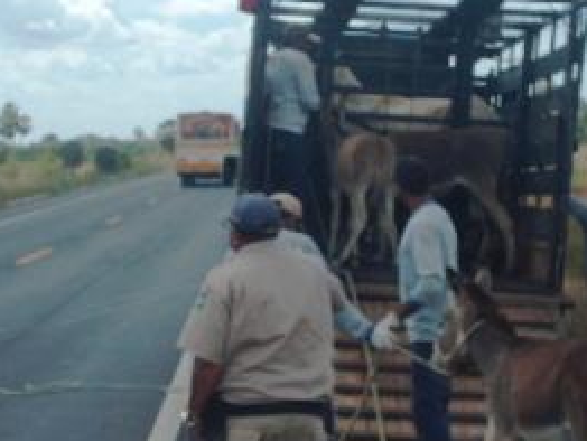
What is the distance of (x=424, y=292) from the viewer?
9169 millimetres

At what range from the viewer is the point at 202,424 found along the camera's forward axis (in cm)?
712

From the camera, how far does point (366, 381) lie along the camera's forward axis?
10213 millimetres

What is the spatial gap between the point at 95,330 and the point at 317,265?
10.6m

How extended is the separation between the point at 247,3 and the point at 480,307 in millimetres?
3943

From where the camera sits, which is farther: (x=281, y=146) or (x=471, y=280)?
(x=281, y=146)

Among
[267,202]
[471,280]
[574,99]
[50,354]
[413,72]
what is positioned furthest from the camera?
[50,354]

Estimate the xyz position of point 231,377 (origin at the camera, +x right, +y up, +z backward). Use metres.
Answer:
(-0.28, -0.72, -7.09)

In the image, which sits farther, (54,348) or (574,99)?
(54,348)

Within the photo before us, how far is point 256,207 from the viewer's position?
7.25m

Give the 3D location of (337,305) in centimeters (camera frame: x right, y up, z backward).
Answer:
(22, -43, -781)

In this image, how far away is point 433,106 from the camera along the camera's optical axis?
1279cm

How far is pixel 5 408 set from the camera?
12.7m

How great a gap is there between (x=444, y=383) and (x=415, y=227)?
0.94 metres

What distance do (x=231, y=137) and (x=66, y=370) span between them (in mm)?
49198

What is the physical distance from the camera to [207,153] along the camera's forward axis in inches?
2529

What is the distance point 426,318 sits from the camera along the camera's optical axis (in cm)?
938

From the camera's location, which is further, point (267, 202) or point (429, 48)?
point (429, 48)

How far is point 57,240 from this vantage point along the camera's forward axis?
3278 cm

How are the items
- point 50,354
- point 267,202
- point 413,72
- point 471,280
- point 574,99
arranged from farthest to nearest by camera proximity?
point 50,354
point 413,72
point 574,99
point 471,280
point 267,202

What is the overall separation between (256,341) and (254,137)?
16.5 ft

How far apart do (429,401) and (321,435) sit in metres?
2.16

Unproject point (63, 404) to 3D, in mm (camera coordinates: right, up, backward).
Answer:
(-1923, -1539, -12932)
